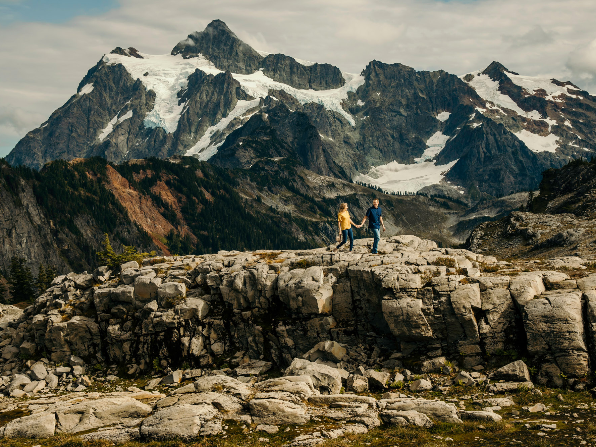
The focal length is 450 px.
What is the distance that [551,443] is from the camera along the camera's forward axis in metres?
19.5

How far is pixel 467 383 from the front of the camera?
90.7 feet

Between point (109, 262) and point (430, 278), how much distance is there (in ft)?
144

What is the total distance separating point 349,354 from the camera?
1336 inches

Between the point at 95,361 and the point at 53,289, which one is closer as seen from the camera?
the point at 95,361

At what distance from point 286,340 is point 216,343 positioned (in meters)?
6.67

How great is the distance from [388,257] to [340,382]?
40.7 ft

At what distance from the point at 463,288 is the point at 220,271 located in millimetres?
22176

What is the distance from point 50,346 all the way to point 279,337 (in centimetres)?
2359

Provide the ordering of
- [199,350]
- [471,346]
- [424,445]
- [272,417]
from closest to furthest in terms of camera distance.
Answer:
1. [424,445]
2. [272,417]
3. [471,346]
4. [199,350]

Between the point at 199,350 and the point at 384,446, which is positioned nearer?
the point at 384,446

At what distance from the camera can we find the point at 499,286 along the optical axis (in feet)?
102

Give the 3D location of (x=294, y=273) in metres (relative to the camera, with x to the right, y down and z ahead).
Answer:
(-0.29, 4.34, 38.72)

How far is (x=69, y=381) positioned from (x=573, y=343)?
39874 mm

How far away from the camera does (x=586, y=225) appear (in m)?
79.0

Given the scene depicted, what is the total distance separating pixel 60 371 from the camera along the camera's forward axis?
41362 mm

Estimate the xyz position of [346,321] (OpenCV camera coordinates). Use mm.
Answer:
(3865, 7822, 35783)

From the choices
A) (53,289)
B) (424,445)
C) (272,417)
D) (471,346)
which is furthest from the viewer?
(53,289)

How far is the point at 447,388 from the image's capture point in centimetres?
2785

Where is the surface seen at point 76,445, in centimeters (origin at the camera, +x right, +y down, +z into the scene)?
(-1183, 1184, 2397)

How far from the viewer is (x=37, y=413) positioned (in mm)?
28499

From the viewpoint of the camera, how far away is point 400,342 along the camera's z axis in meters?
32.6

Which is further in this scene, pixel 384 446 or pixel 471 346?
pixel 471 346
